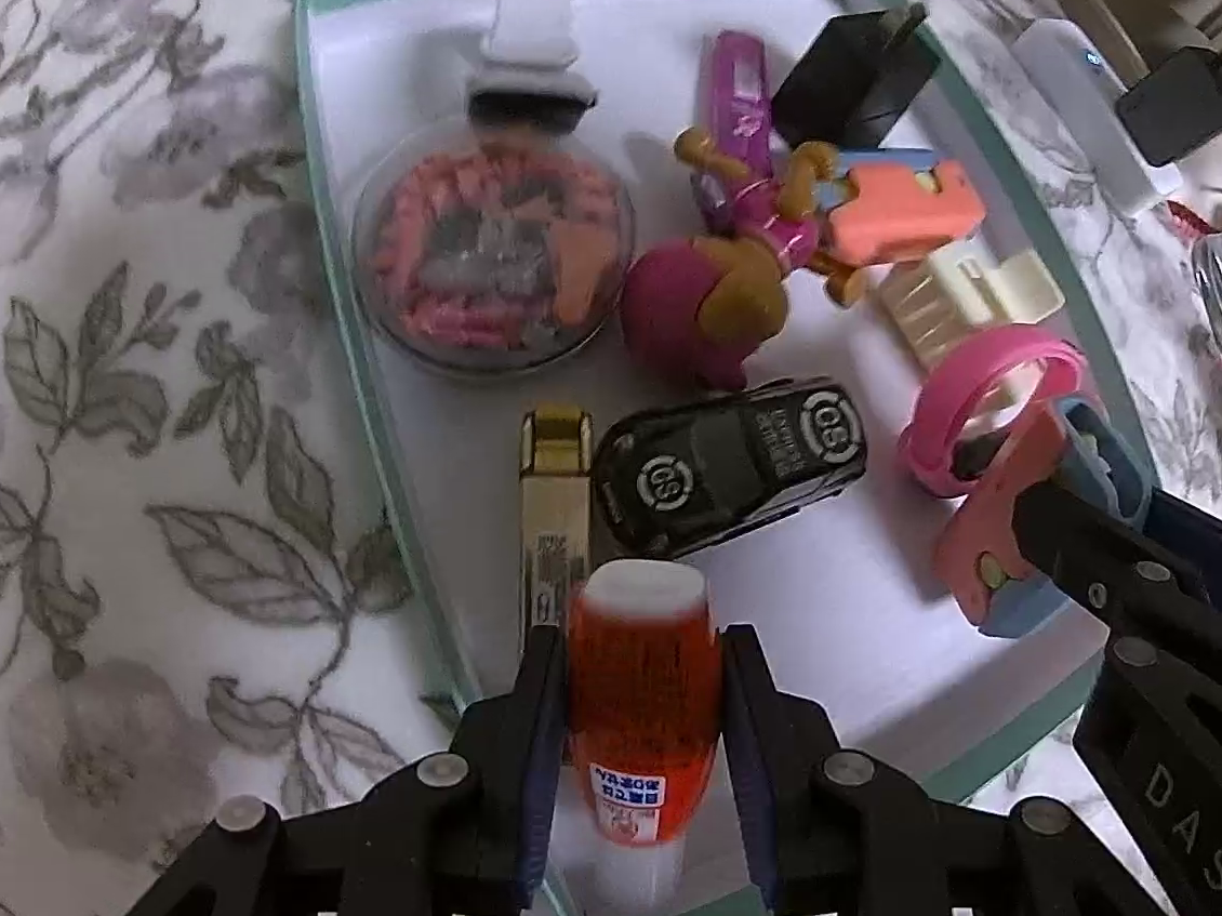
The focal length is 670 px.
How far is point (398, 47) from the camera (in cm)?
18.4
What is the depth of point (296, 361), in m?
0.16
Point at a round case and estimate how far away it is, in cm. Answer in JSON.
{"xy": [493, 253], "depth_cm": 15.1}
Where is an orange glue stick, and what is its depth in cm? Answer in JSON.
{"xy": [642, 686], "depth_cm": 10.7}
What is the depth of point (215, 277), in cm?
16.0
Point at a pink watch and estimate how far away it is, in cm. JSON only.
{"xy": [983, 405], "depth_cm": 17.4}
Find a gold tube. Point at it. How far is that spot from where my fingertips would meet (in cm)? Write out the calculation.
Where the fingertips would meet: at (634, 649), depth ≈ 13.1 cm
Gold tube: at (553, 513), depth ≈ 14.5 cm
Forward = object depth − fingertip depth = 14.5 − 13.1 = 1.4 cm
Right of the fingertips ≈ -1.8 cm
Down from the fingertips ≈ -2.7 cm
Total distance = √(forward² + right² + down²) = √(1.4² + (-1.8)² + (-2.7)²) = 3.5 cm
